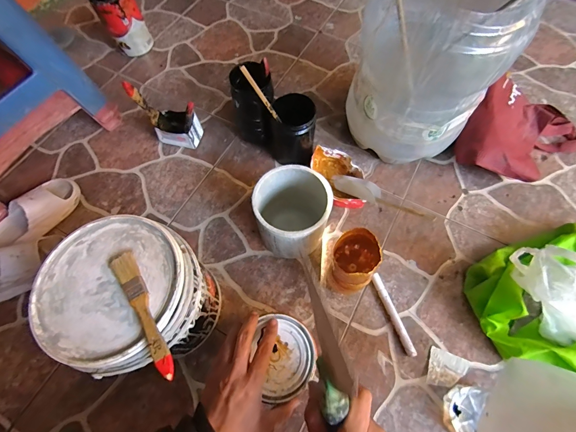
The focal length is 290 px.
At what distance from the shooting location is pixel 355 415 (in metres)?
0.244

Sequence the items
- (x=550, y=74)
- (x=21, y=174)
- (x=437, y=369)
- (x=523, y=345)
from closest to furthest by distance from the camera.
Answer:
1. (x=523, y=345)
2. (x=437, y=369)
3. (x=21, y=174)
4. (x=550, y=74)

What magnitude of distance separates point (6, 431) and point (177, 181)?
1.622 ft

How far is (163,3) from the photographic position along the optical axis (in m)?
0.944

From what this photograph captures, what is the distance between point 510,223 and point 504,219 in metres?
0.015

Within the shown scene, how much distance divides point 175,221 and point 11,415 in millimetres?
396

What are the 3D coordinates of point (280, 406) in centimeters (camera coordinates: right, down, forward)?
(-1.0, 23.3, 35.1)

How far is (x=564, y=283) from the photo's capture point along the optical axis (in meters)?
0.380

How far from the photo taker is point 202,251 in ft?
1.854

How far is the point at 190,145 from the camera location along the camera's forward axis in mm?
654

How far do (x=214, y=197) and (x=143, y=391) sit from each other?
36.7 centimetres

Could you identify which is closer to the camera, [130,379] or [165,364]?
[165,364]

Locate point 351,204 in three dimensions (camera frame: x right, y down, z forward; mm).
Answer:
(126, -22, 574)

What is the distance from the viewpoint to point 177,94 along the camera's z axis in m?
0.765

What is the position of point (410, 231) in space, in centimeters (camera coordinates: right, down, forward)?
(24.6, 3.0, 57.9)

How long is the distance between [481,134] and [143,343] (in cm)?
67.1

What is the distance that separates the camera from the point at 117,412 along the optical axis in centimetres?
45.9

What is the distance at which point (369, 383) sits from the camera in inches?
18.44

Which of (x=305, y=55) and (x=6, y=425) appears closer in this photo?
(x=6, y=425)

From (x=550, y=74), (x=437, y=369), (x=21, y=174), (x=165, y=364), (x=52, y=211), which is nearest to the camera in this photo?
(x=165, y=364)

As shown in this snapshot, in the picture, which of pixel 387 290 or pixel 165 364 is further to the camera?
pixel 387 290

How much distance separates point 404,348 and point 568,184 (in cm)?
52.5

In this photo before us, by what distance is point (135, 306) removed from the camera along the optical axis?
329mm
